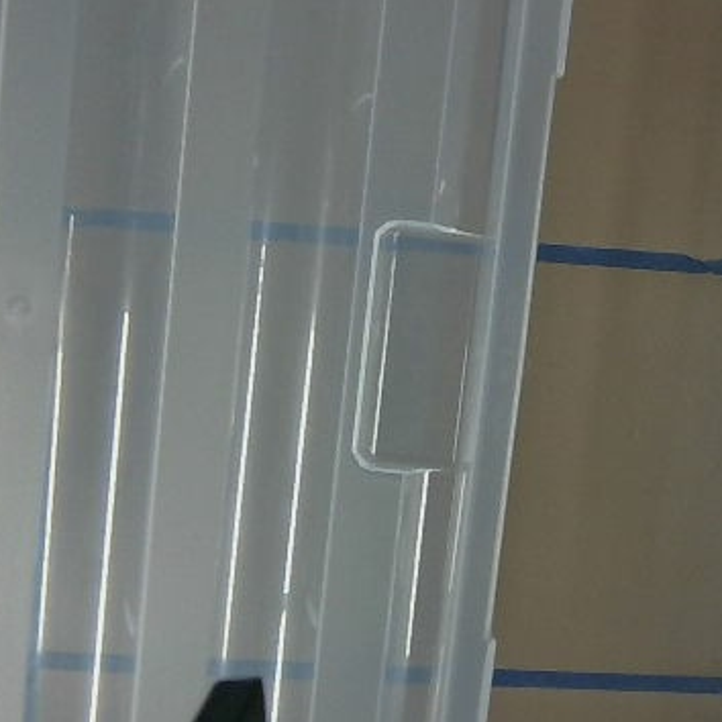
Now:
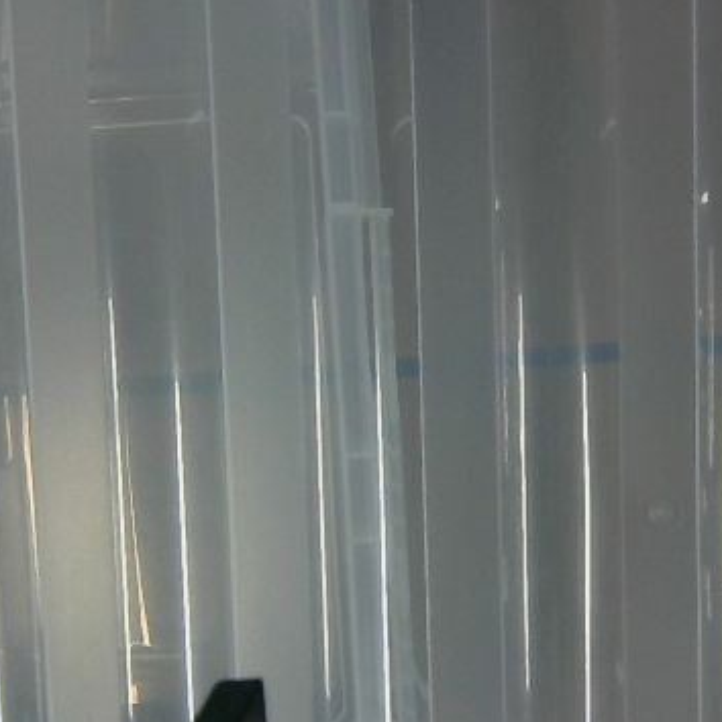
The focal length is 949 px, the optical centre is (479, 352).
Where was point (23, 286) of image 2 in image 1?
out of view
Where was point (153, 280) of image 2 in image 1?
out of view
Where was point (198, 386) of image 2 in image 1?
out of view
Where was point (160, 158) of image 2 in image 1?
out of view
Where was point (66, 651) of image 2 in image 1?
out of view
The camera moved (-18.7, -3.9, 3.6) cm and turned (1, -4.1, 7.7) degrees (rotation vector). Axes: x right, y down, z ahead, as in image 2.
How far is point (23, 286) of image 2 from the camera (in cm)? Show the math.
Same point in image 1: out of view, so can't triangulate
Depth ≈ 46.5 cm
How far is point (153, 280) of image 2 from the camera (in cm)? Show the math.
Same point in image 1: out of view, so can't triangulate
Depth ≈ 46.5 cm
